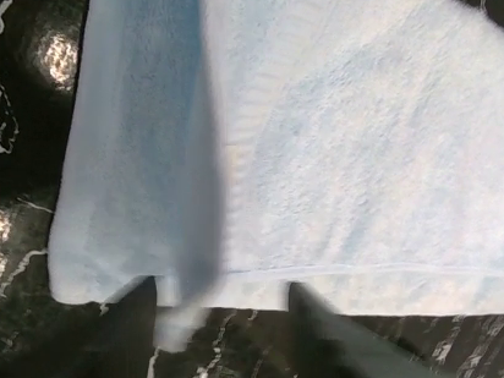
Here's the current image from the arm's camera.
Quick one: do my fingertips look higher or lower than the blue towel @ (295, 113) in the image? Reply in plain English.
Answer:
The fingertips are lower in the image.
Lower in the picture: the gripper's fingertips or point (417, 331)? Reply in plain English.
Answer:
Point (417, 331) is lower in the picture.
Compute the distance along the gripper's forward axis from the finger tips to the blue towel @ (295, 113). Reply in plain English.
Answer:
Along the gripper's pointing direction, the blue towel @ (295, 113) lies ahead of the fingertips by 3.5 inches.
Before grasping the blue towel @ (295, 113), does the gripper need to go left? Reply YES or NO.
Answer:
NO.
